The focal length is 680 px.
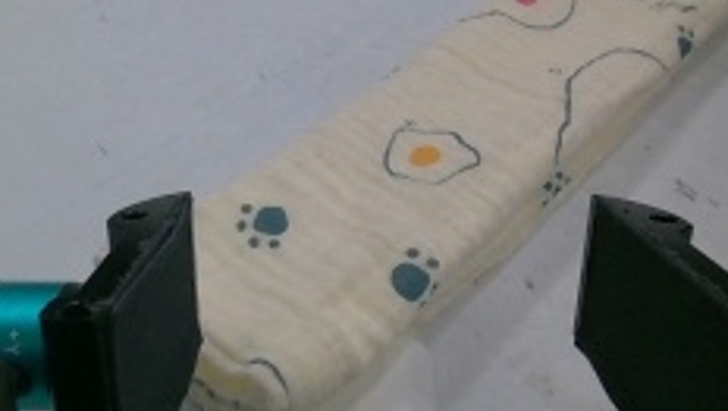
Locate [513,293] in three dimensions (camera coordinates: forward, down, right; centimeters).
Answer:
(21.0, 2.7, 4.5)

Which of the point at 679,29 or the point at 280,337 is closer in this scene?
the point at 280,337

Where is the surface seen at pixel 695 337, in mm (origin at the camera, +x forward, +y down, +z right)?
(81, 15, 38)

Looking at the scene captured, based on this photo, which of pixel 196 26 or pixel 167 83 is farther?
pixel 196 26

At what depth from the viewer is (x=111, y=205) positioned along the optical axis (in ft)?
0.70

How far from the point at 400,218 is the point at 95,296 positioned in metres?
0.12

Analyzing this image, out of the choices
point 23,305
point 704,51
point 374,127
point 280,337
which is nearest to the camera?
point 23,305

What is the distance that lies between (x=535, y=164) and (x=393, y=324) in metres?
0.07

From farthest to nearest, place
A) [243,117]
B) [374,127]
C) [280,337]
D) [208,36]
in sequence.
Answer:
1. [208,36]
2. [243,117]
3. [374,127]
4. [280,337]

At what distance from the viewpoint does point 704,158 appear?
255 mm

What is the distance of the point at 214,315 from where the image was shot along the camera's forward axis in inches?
6.31

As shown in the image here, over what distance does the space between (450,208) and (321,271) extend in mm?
42

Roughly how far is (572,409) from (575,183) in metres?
0.08

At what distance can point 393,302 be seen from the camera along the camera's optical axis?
17.3 cm

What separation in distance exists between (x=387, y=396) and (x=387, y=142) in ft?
0.26

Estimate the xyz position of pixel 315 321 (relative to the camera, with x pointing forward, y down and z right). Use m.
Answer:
(0.163, 0.028, -0.012)

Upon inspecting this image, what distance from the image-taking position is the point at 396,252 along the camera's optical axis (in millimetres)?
182

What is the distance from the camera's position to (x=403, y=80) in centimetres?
23.4

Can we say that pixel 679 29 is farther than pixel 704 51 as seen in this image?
No

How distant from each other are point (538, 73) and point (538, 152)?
1.64 inches

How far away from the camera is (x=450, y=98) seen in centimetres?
22.9

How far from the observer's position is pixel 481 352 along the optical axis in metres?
0.20

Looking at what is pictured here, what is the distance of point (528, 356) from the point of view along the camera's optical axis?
0.20 m
